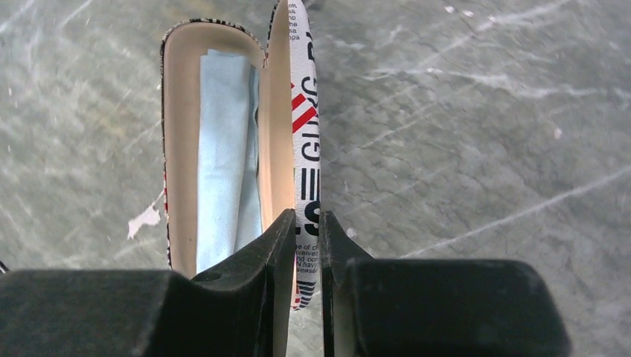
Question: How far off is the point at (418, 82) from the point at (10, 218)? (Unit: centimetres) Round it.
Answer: 33

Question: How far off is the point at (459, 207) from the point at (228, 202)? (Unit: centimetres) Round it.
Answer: 14

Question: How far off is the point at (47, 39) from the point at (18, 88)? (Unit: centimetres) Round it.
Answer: 5

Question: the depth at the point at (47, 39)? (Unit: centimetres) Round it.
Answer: 24

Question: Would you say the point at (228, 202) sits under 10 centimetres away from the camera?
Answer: No

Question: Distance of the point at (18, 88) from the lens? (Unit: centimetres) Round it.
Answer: 25

